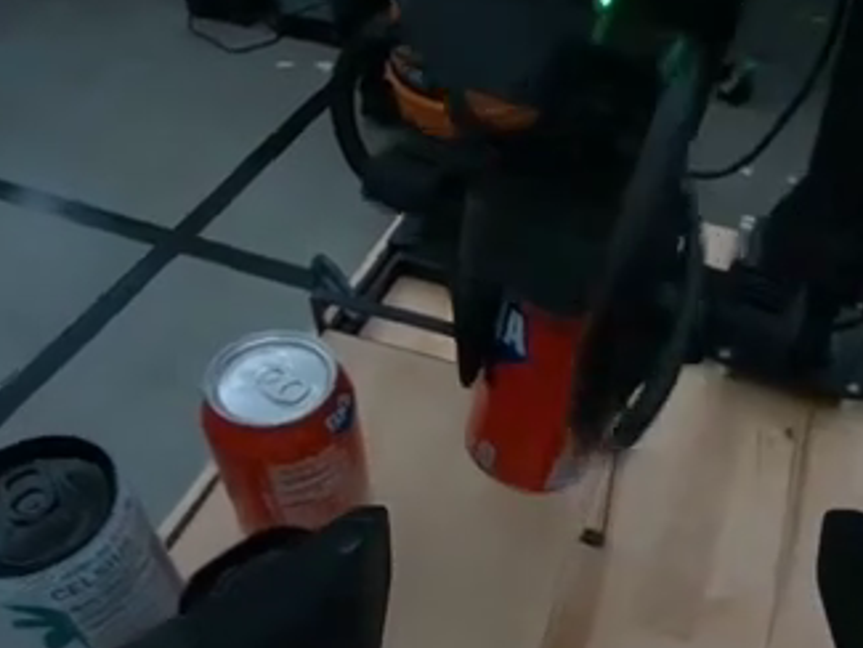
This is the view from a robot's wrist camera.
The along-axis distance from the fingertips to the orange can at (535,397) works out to 26 cm.
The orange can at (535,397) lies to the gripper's left.
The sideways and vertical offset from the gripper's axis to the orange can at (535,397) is 1 cm to the left and 7 cm down.
